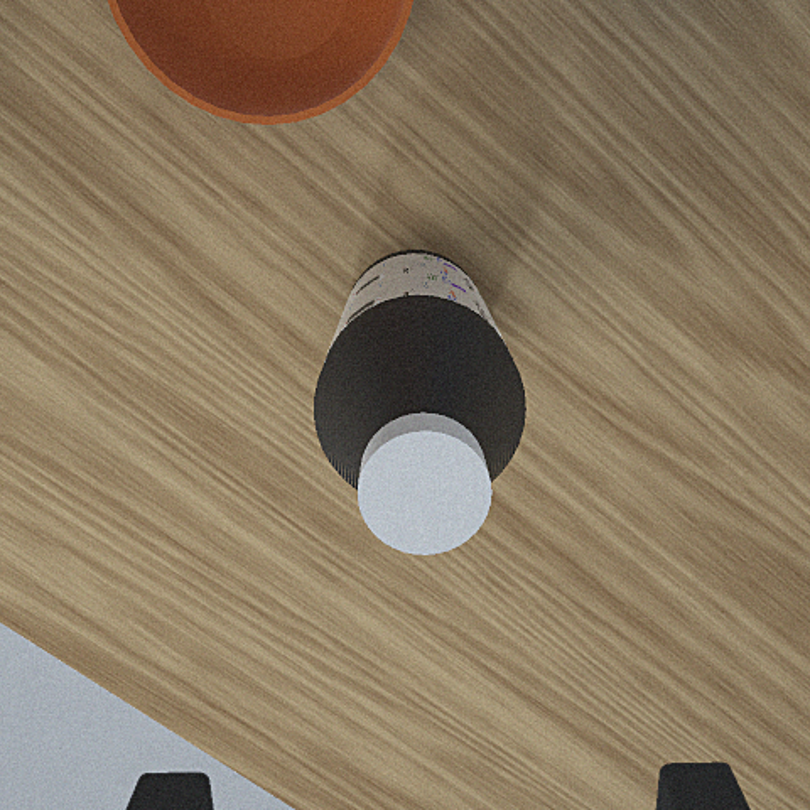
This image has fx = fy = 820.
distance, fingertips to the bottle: 13.0 centimetres.
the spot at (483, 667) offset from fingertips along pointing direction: 28.7 centimetres.
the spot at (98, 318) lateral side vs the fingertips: Left.
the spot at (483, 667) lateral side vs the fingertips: Right.
